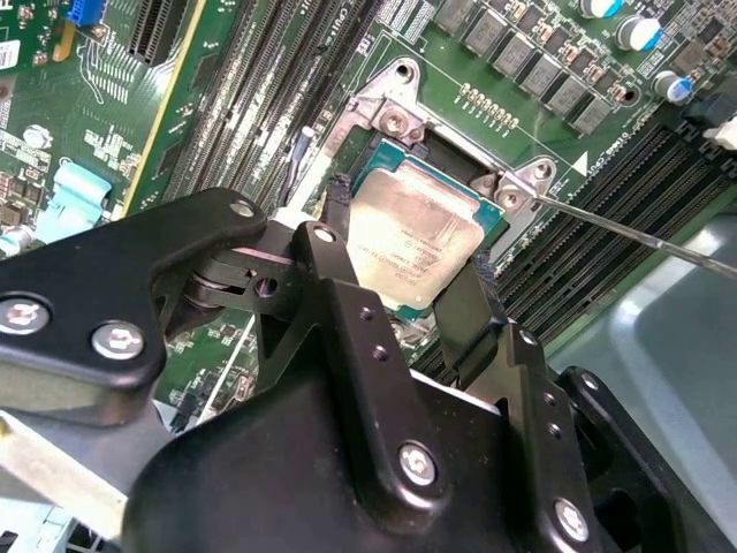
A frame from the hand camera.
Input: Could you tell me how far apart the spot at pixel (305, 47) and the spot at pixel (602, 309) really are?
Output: 14.6 cm
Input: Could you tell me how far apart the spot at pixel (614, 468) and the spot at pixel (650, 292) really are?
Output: 10.0 cm
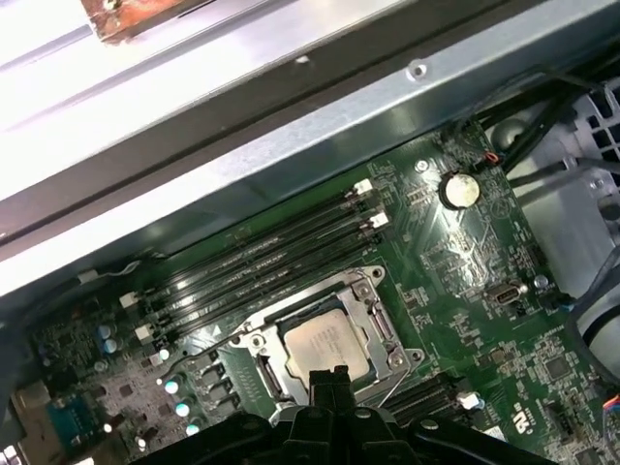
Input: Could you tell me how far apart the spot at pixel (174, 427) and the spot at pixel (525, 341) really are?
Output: 21.9 cm
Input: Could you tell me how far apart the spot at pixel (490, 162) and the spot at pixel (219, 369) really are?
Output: 19.9 cm
